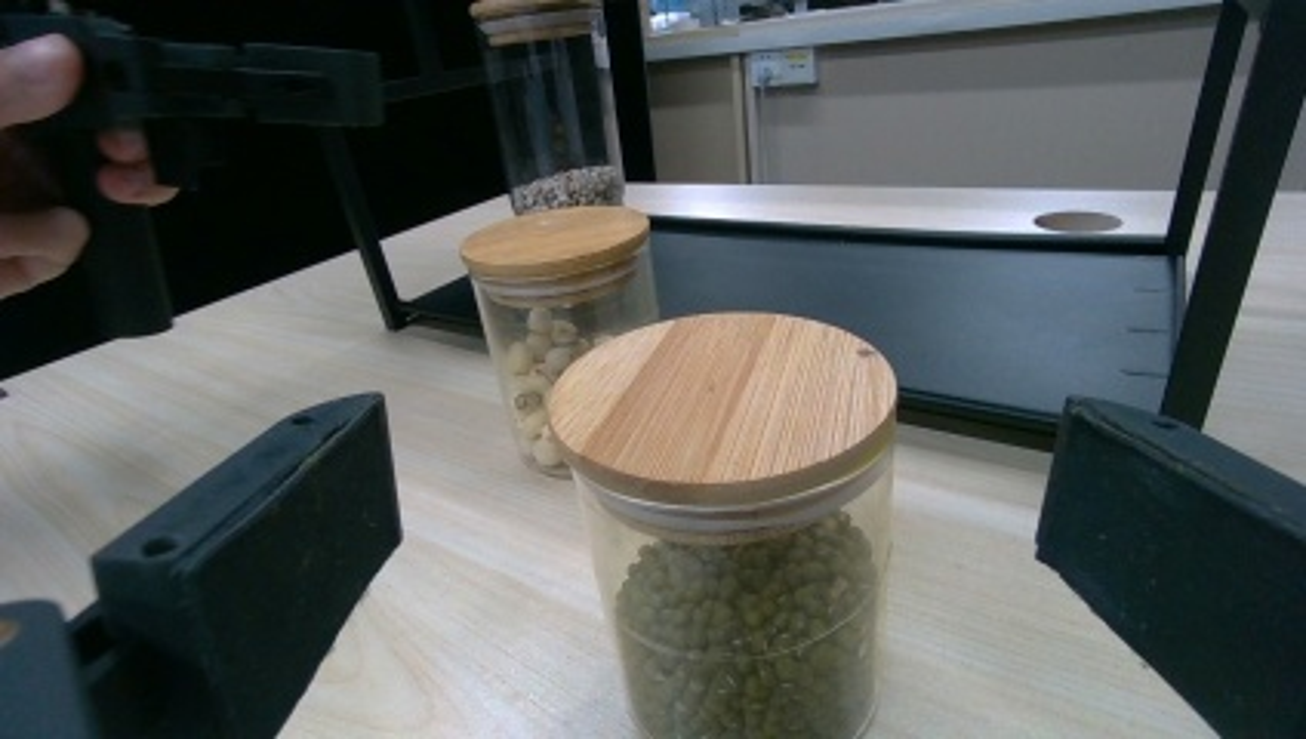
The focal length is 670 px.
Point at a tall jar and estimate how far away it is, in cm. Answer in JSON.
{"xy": [559, 266], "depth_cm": 23.5}
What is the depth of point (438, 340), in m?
0.413
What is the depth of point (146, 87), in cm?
25.7
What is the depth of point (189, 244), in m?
0.787
